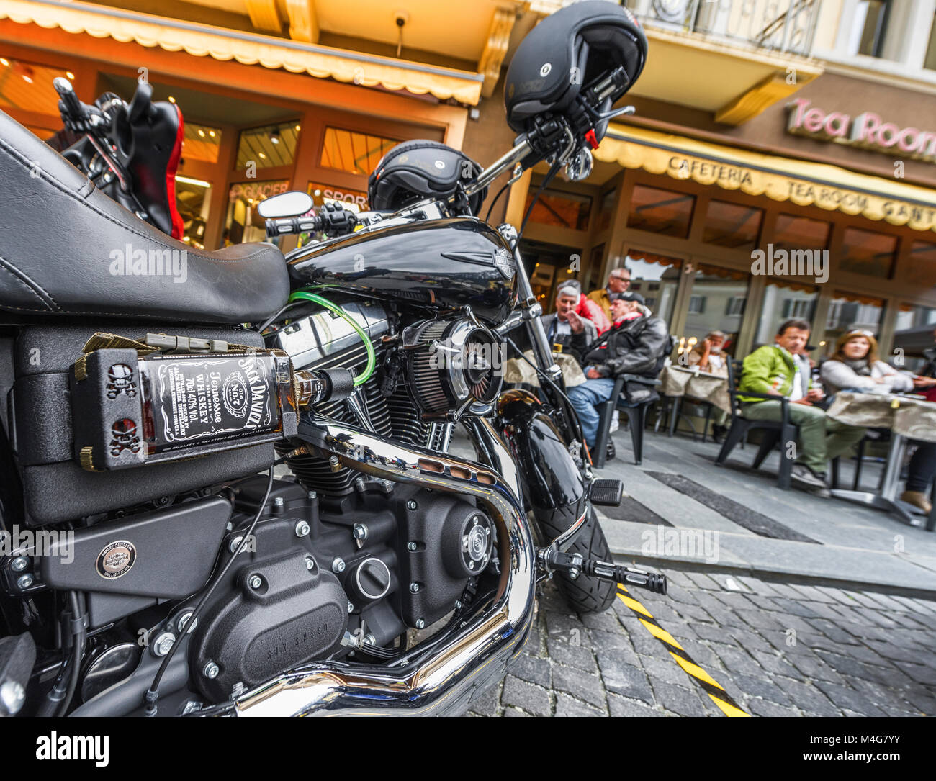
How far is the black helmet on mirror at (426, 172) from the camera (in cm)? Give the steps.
Edge pixels: (368, 184), (486, 190)
Real size ~ 35.9 cm
Apparent size = sqrt((486 - 368)**2 + (190 - 184)**2) = 118 px
Focal length ~ 500 px
Distance = focal length * real size / apparent size = 500 * 35.9 / 118 = 152.1 cm
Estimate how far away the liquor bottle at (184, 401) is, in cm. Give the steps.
Edge pixels: (70, 404), (293, 385)
Real size ~ 31.9 cm
Apparent size = sqrt((293 - 70)**2 + (404 - 385)**2) = 224 px
Distance = focal length * real size / apparent size = 500 * 31.9 / 224 = 71.2 cm
